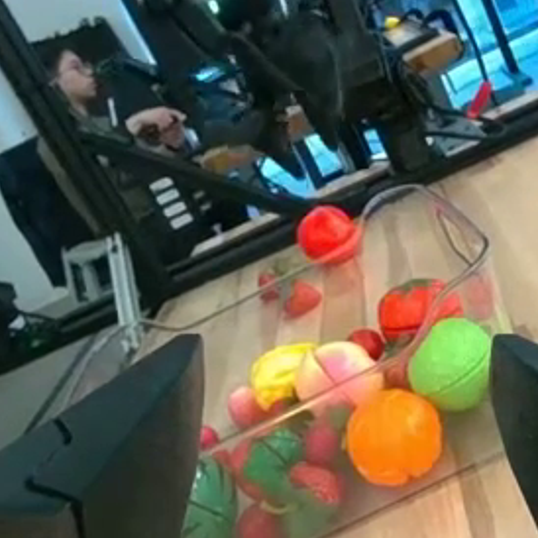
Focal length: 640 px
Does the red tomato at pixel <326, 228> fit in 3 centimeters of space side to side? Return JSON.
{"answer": false}
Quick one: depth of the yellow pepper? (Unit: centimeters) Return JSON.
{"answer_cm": 38}
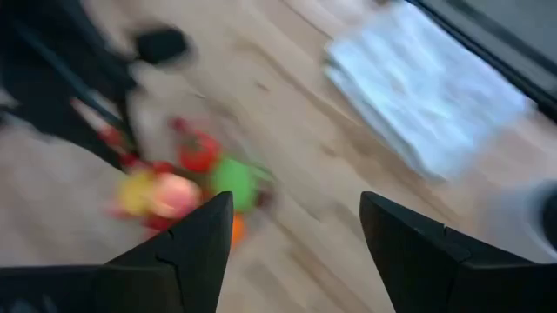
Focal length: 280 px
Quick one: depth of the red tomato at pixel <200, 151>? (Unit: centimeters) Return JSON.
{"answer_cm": 35}
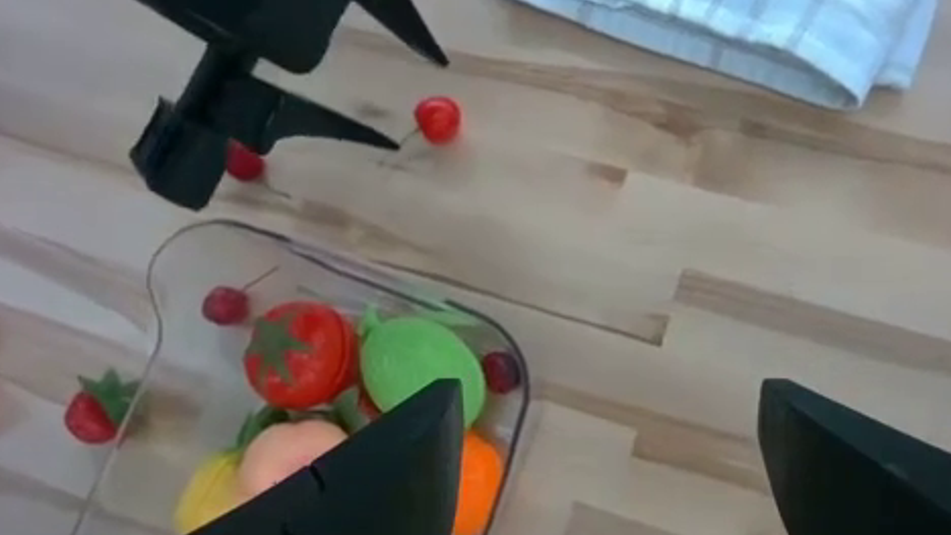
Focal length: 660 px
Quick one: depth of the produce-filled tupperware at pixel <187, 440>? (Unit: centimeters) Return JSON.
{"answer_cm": 37}
